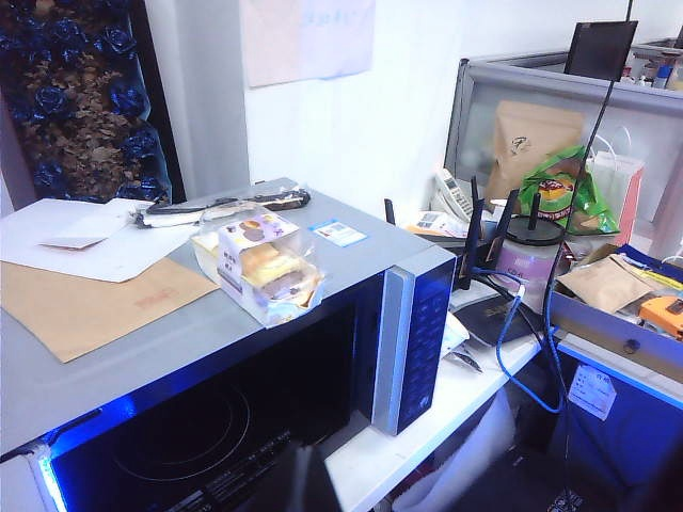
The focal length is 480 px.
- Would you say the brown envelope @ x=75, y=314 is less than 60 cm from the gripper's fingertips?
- Yes.
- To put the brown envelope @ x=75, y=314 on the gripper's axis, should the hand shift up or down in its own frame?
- Down.
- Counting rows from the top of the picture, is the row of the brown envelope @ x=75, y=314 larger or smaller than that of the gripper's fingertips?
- Smaller.
